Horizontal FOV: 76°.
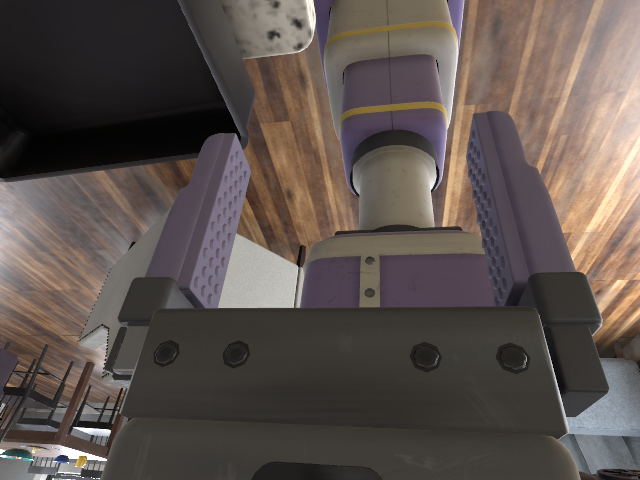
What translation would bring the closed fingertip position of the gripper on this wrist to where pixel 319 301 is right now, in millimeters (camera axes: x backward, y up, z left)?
(-251, -86, 10)

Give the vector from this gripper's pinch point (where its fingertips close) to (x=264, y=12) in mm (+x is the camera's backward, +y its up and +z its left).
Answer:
(-208, 156, 55)

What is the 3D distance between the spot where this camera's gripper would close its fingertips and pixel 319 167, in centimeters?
161.7

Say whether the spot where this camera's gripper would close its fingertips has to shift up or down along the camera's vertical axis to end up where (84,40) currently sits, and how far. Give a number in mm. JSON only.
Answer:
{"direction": "up", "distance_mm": 147}

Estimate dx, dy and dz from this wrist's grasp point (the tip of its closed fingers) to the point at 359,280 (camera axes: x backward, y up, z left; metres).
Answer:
(-0.257, -0.067, -0.027)

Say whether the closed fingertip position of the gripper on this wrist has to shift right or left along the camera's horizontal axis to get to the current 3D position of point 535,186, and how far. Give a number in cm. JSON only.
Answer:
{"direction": "right", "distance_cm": 4.0}

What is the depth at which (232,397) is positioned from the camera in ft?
0.216

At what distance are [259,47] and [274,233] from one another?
69.82 inches

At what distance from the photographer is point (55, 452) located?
13.252ft

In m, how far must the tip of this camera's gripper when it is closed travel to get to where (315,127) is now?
1.482

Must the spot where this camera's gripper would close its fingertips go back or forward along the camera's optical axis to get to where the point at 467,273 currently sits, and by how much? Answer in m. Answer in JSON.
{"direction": "forward", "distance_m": 0.244}

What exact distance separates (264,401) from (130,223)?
2.296 meters

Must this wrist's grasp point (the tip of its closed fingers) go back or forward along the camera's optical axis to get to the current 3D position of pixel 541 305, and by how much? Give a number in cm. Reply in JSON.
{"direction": "back", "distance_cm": 5.0}

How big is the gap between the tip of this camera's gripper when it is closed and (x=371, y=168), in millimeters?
409

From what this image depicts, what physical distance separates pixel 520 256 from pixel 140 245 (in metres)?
1.963

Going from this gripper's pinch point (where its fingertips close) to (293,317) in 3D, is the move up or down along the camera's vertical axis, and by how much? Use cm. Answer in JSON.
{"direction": "down", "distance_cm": 4.3}

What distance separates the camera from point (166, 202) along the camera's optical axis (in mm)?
1979

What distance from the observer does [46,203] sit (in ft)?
6.738

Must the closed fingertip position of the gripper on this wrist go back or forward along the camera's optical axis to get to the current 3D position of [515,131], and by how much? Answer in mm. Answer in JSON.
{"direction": "back", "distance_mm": 20}

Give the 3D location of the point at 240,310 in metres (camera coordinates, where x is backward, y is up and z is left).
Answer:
(-0.075, -0.013, 0.015)
